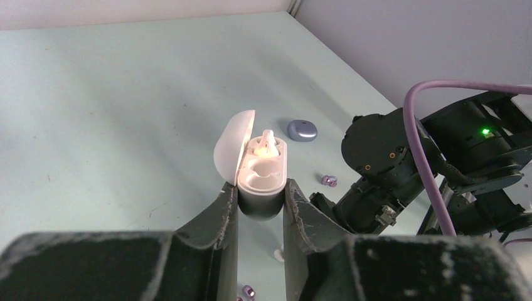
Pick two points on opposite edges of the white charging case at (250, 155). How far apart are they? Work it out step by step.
Actual size ≈ 5.5 cm
Edge pixels: (229, 120), (281, 207)
Size in pixels = sqrt((281 - 229)^2 + (207 - 120)^2) = 101 px
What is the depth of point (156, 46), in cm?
55.4
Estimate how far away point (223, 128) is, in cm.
49.0
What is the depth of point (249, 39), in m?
0.717
